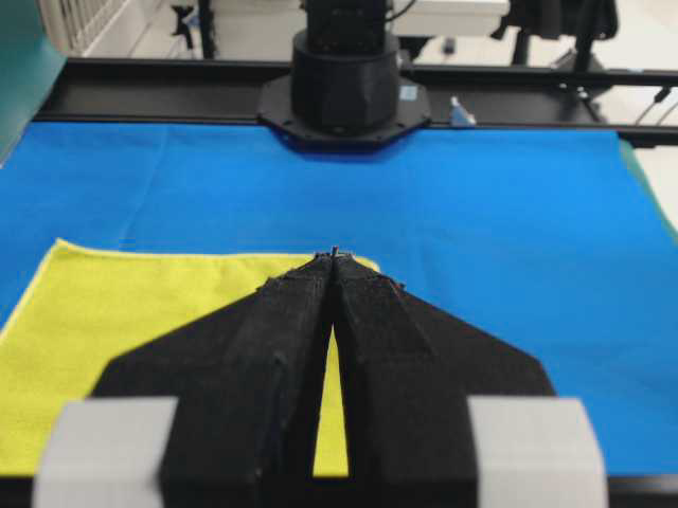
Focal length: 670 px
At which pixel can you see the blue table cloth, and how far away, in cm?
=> (498, 213), 67.8 centimeters
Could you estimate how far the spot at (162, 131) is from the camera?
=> 80.3 centimeters.
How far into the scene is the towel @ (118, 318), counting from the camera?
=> 11.5 centimeters.
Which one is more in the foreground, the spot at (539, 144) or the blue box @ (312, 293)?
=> No blue box in view.
